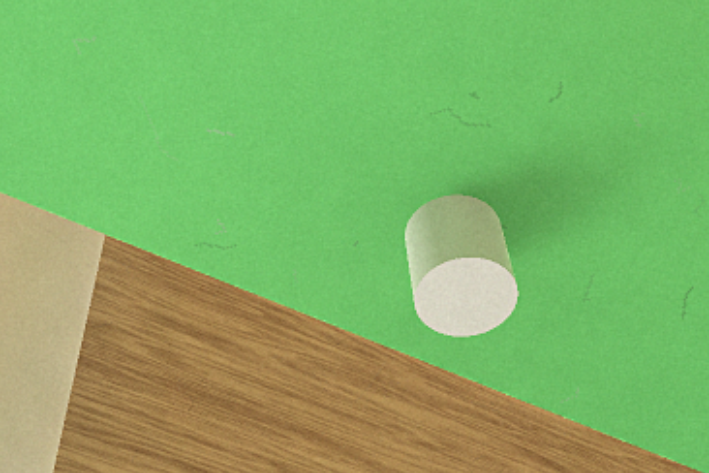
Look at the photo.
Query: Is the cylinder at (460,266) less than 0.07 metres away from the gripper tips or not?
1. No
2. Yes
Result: 1.
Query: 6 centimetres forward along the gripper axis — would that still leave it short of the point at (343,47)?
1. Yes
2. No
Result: 1.
